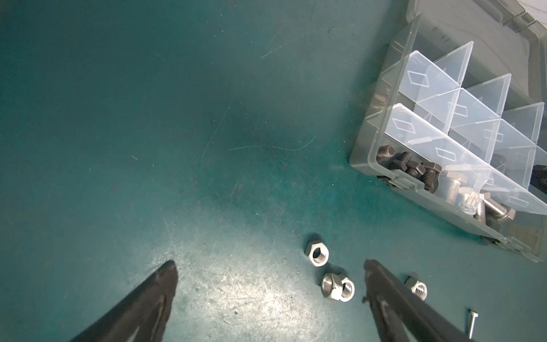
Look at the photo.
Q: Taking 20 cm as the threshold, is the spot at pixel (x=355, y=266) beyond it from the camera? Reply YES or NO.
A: YES
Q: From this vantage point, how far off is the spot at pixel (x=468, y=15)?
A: Roughly 32.0 cm.
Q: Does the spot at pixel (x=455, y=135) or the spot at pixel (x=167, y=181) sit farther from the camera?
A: It would be the spot at pixel (x=455, y=135).
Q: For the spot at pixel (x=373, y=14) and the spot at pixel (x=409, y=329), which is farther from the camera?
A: The spot at pixel (x=373, y=14), by depth.
